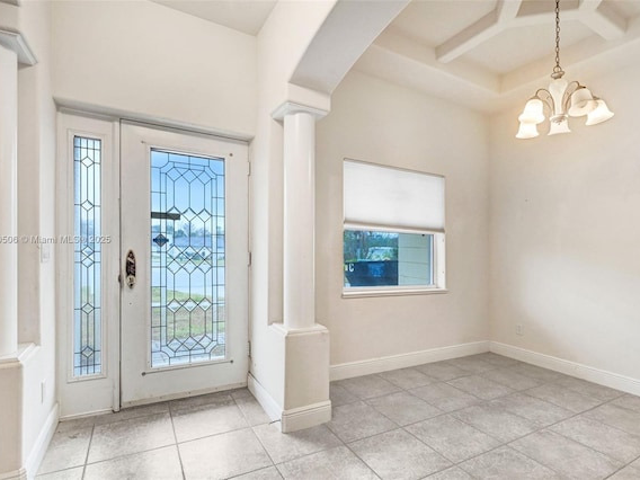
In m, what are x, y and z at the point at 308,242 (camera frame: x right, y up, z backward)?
(-0.09, -0.02, -2.50)

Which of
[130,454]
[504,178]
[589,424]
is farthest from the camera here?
[504,178]

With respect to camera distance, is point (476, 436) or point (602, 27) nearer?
point (476, 436)

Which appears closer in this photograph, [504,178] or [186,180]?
[186,180]

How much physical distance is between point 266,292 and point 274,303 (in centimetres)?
11

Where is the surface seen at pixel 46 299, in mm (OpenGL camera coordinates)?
(-1771, -385, -2194)

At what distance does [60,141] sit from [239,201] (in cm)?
133

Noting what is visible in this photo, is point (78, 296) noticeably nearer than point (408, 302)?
Yes

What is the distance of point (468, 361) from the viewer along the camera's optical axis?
3.84 m

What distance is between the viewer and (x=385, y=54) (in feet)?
10.0

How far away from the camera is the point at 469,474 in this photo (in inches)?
73.8

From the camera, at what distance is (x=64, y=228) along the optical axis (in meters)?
2.43

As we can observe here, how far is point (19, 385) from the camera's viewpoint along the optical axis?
1724mm

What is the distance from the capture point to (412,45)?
317cm

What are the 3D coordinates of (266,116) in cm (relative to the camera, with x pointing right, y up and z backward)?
(-43, 100, -271)

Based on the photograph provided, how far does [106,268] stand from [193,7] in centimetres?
215

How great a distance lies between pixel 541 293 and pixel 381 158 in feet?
7.75

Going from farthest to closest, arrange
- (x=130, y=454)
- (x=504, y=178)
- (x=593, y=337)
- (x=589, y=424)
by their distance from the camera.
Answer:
(x=504, y=178)
(x=593, y=337)
(x=589, y=424)
(x=130, y=454)

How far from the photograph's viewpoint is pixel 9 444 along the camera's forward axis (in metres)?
1.70

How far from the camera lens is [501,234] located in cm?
412

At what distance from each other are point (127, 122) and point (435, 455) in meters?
3.22

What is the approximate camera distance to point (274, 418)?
2.44 meters

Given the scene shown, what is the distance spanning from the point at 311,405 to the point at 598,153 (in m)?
3.57
